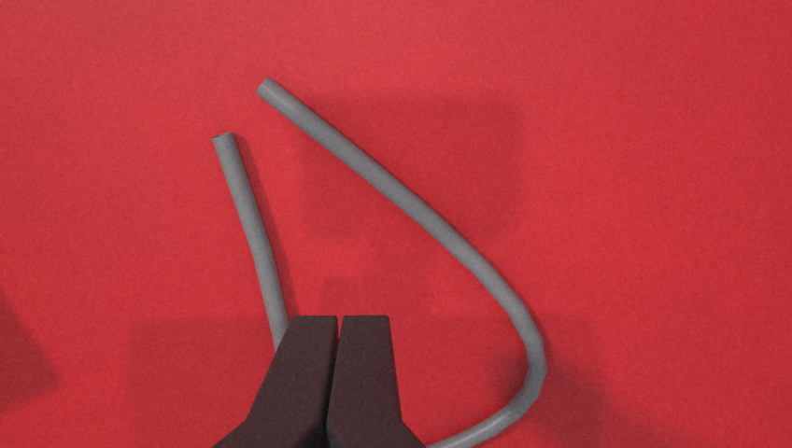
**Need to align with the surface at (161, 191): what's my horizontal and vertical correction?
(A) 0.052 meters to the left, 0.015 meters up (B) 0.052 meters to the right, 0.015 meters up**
A

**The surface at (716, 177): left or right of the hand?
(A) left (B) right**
B

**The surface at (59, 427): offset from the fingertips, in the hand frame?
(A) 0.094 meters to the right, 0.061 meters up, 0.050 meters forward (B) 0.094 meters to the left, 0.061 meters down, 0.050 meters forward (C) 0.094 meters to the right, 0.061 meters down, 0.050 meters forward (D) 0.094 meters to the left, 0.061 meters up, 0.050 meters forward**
B

